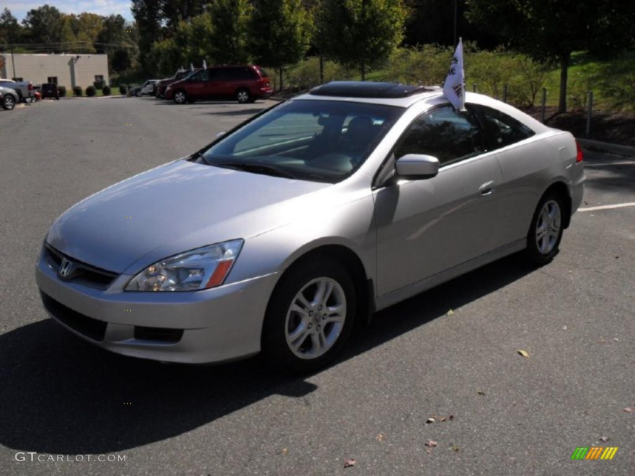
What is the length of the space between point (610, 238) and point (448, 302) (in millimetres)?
2572

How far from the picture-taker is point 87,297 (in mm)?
3625

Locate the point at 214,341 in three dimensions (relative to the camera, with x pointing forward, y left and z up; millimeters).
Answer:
(3572, 523, -523)

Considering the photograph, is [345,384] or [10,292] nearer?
[345,384]

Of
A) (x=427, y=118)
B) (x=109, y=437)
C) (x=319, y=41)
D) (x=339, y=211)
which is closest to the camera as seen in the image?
(x=109, y=437)

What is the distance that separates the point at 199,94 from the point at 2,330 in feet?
112

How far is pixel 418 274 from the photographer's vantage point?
4.65 m

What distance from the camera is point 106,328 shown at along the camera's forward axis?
11.8ft

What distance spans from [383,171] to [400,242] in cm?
46

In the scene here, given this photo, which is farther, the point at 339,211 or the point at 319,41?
the point at 319,41

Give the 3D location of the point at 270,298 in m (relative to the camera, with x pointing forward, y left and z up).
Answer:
(3.72, 0.25, -0.32)

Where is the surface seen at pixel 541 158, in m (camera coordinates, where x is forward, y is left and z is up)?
(5.67, -1.80, 0.64)

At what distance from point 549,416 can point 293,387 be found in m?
1.36

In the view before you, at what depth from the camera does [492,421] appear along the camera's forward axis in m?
3.55

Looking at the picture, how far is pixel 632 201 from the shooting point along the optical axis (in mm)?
8609

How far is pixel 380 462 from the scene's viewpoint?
3.20 m

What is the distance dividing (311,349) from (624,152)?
1092 centimetres

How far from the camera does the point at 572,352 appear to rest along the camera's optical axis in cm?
438

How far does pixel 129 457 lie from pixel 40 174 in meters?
9.10

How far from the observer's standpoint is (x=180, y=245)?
3.64 m

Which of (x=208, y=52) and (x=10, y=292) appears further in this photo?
(x=208, y=52)

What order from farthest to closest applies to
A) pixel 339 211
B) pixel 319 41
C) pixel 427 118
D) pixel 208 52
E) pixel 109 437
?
pixel 208 52 → pixel 319 41 → pixel 427 118 → pixel 339 211 → pixel 109 437

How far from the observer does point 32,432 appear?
3.42 m
